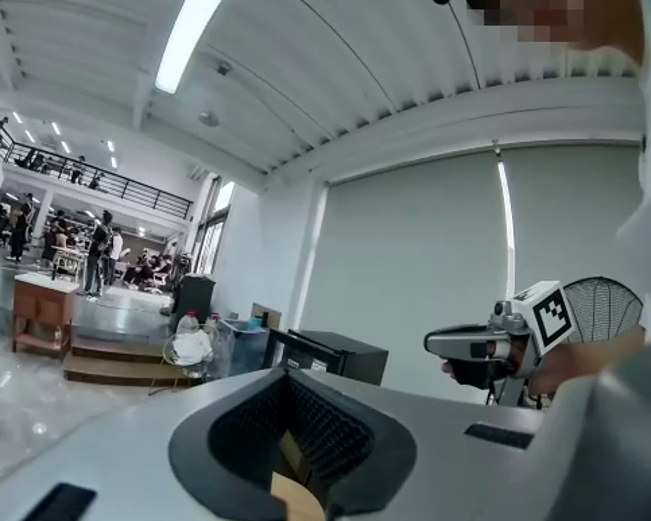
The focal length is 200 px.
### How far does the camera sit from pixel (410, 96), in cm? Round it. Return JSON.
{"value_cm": 144}

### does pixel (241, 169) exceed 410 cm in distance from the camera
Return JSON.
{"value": false}

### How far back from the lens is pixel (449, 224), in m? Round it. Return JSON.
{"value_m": 1.48}

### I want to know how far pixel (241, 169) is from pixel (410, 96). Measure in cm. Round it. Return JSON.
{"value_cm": 232}

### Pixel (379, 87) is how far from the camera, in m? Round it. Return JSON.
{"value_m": 1.39}

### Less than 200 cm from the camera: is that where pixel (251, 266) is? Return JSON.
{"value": false}

